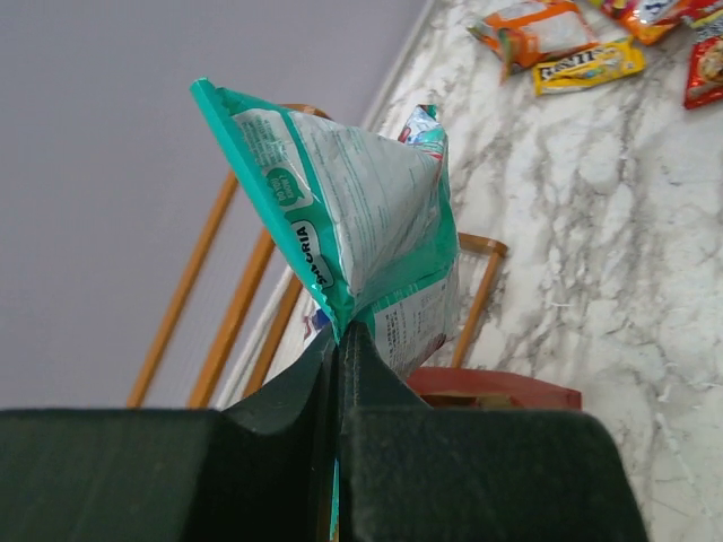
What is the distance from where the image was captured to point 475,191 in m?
0.619

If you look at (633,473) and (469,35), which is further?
(469,35)

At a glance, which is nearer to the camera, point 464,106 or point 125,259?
point 125,259

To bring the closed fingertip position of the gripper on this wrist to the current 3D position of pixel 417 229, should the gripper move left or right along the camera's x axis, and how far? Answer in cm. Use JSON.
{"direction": "right", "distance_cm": 2.5}

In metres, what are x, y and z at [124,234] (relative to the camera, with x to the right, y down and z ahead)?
(-0.308, -0.055, 0.562)

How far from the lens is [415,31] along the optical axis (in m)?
0.785

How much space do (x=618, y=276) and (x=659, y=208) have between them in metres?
0.087

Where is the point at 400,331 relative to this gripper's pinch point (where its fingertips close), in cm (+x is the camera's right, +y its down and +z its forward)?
(1.9, 0.0, 0.3)

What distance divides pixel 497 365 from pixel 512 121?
341 mm

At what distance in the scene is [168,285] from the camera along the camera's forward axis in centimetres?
62.9

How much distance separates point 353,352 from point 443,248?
69mm

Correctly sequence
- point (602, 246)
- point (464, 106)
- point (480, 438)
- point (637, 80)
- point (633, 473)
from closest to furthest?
point (480, 438) < point (633, 473) < point (602, 246) < point (637, 80) < point (464, 106)

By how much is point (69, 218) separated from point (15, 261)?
0.235 ft

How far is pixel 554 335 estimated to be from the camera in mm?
503

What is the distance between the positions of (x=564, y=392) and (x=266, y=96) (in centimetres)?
54.7

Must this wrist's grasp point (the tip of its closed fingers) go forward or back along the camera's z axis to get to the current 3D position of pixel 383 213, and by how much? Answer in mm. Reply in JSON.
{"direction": "back", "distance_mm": 23}

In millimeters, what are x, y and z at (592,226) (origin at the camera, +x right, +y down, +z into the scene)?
(266, -59, 517)

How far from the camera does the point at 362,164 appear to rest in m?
0.125

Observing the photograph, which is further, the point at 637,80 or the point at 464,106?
the point at 464,106

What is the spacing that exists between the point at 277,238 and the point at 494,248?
459 mm

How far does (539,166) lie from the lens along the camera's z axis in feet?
1.891

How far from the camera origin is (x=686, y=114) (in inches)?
19.56

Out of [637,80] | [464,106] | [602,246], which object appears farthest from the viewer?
[464,106]

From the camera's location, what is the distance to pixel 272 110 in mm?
112

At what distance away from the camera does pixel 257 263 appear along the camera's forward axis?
1.231 ft

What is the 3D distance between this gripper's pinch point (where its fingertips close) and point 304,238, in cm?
4.6

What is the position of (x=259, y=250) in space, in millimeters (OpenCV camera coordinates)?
(-91, -23, 379)
